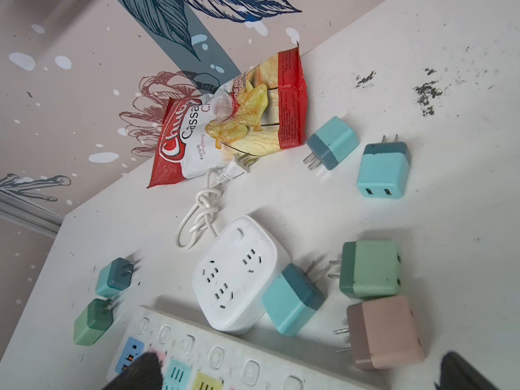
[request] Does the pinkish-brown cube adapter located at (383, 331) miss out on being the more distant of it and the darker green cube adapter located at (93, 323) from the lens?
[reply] Yes
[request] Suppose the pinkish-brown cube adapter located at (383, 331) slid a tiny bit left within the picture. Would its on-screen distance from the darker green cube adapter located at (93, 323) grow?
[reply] No
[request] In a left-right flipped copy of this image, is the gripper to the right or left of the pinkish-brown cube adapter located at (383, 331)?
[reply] Right
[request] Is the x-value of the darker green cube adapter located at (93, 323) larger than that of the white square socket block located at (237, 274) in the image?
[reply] No
